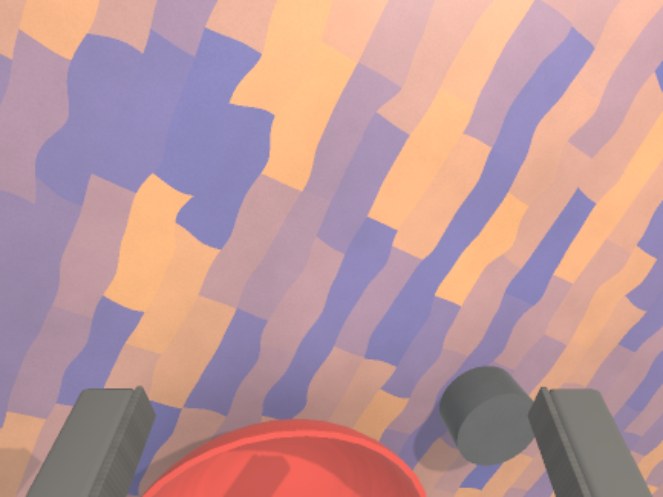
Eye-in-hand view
the depth at the cap @ (487,415)? Roughly is fine. Use a full sentence. Answer: The cap @ (487,415) sits 21 centimeters from the camera.
Along the viewing direction, how far away is the bowl @ (282,496)? Roughly is fine. Use a full sentence. Answer: The bowl @ (282,496) sits 23 centimeters from the camera.
For the spot at pixel (100,126) and the spot at pixel (610,312), which is farther from the camera? Use a full sentence. Answer: Between the spot at pixel (100,126) and the spot at pixel (610,312), the object deeper in the scene is the spot at pixel (610,312).
Camera-to-spot at pixel (271,260) range? Roughly is fine. Use a full sentence. Answer: The spot at pixel (271,260) sits 19 centimeters from the camera.
Looking at this photo, what's the depth of the spot at pixel (619,219)? Roughly is fine. Use a full sentence. Answer: From where the picture was taken, the spot at pixel (619,219) is about 21 centimeters away.
depth of the spot at pixel (450,308) relative to the spot at pixel (173,471), how much more
Roughly is fine. Use a full sentence. Answer: The distance from the camera to the spot at pixel (450,308) minus the distance to the spot at pixel (173,471) comes out to 4 centimeters.
Q: distance between the cap @ (487,415) and the bowl @ (282,496)? Roughly is fine. Use a full sentence. Answer: The straight-line distance between the cap @ (487,415) and the bowl @ (282,496) is 11 centimeters.
How far does the spot at pixel (302,279) lie from the point of view of this shot? Roughly is fine. Use a full sentence. Answer: The camera depth at the spot at pixel (302,279) is 20 centimeters.
